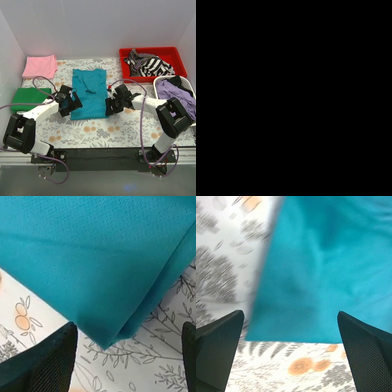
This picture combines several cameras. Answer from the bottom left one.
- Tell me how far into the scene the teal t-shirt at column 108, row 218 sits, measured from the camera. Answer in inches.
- Estimated at 5.4 in.
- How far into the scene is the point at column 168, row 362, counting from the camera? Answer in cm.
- 16.2 cm.
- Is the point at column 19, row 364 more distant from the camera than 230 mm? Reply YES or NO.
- NO
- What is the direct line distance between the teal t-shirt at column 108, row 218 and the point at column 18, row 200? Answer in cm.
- Roughly 4.9 cm in a straight line.
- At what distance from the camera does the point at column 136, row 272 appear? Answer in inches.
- Roughly 5.6 in.
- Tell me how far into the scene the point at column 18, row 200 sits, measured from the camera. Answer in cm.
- Roughly 15.4 cm.
